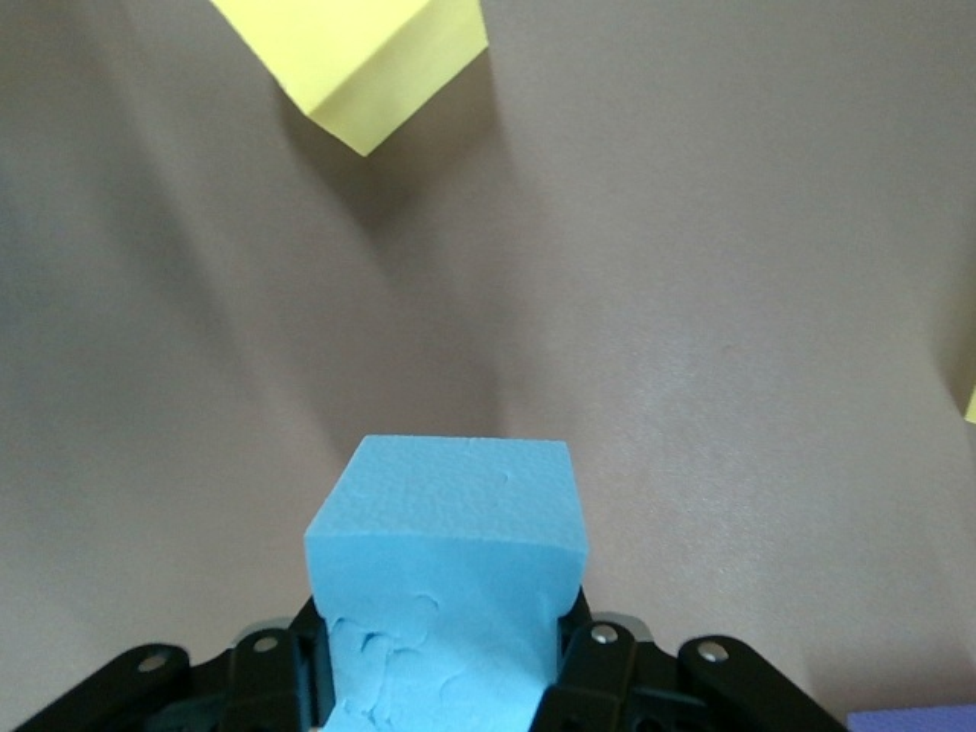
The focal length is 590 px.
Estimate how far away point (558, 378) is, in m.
0.232
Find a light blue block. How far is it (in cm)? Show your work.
Pixel: (446, 542)
Endpoints: (311, 584), (578, 584)
Span in pixels = 578 - 311 = 267 px
Real span ≈ 5.5 cm
Depth = focal length · real span / span in pixels = 590 · 5.5 / 267 = 12.2 cm
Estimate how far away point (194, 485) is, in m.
0.249
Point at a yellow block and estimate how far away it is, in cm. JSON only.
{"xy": [360, 64], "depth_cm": 16.6}
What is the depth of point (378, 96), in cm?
18.8
